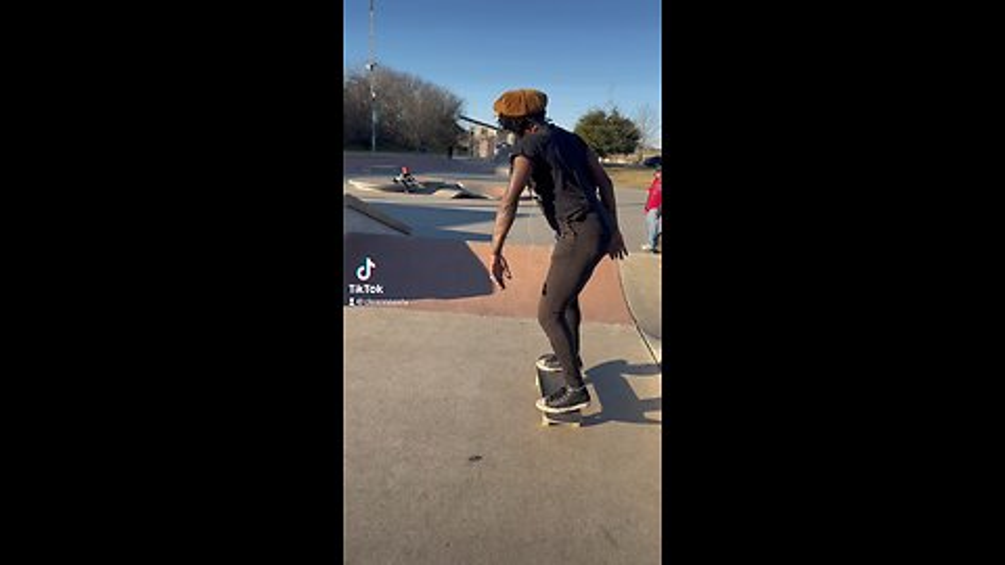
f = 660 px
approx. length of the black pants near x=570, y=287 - 0.92m
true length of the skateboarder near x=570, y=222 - 1.64m
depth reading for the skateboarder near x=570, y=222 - 3.43m
